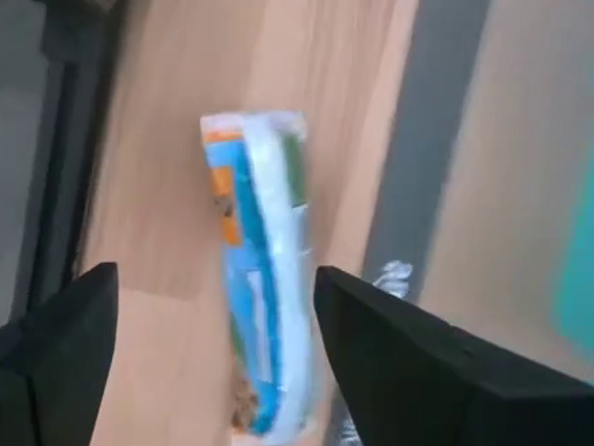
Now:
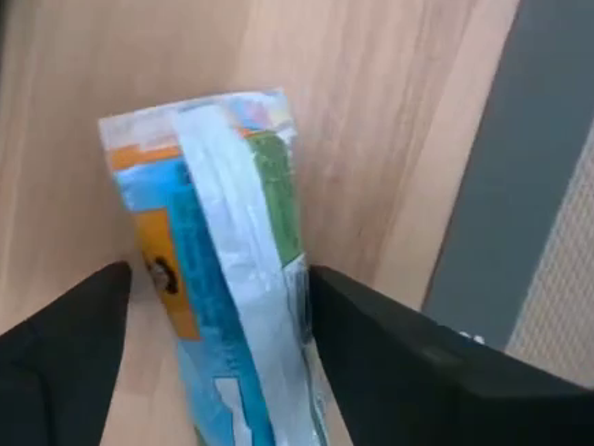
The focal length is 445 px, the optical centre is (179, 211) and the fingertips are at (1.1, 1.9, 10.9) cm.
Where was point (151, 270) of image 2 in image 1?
[218, 203]
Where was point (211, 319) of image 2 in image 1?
[249, 234]
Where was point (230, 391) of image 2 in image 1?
[255, 280]
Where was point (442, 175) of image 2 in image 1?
[371, 162]
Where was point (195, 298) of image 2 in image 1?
[241, 220]
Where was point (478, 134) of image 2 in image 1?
[390, 136]
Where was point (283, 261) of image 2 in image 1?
[294, 204]
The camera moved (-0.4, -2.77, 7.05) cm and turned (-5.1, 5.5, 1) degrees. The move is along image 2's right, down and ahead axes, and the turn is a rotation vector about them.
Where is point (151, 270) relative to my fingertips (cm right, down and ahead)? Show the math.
In image 1: (218, 203)
Lens distortion: small
Without the rotation = (218, 203) rotated by (5.1, -5.5, -1) degrees = (175, 163)
Parallax in y = 163 − 270 = -107 px
Pixels from centre = 163 − 211 = -48 px
Depth = (focal length × move down − pixels from centre × move ahead) ÷ parallax = (445 × (-2.77) − (-48) × 7.05) ÷ (-107) = (-1232.65 − (-338.4)) ÷ (-107) = -894.25 ÷ (-107) = 8.4 cm
Right of the camera = (x − centre x) × depth ÷ focal length = (151 − 179) × 8.4 ÷ 445 = -0.5 cm
Down from the camera = (y − centre y) × depth ÷ focal length = (270 − 211) × 8.4 ÷ 445 = 1.1 cm
Offset = (right, down, depth) − fingertips = (-0.5, 1.1, 8.4) − (1.1, 1.9, 10.9) = (-1.6, -0.8, -2.5) cm
Between the fingers? maybe
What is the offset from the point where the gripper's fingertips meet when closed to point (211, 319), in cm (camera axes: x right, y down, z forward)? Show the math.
In image 1: (249, 234)
Lens distortion: small
Without the rotation = (249, 234) rotated by (5.1, -5.5, -1) degrees = (206, 193)
Parallax in y = 193 − 319 = -126 px
Pixels from centre = 193 − 211 = -18 px
Depth = (focal length × move down − pixels from centre × move ahead) ÷ parallax = (445 × (-2.77) − (-18) × 7.05) ÷ (-126) = (-1232.65 − (-126.9)) ÷ (-126) = -1105.75 ÷ (-126) = 8.8 cm
Right of the camera = (x − centre x) × depth ÷ focal length = (211 − 179) × 8.8 ÷ 445 = 0.6 cm
Down from the camera = (y − centre y) × depth ÷ focal length = (319 − 211) × 8.8 ÷ 445 = 2.1 cm
Offset = (right, down, depth) − fingertips = (0.6, 2.1, 8.8) − (1.1, 1.9, 10.9) = (-0.5, 0.2, -2.1) cm
Between the fingers? yes
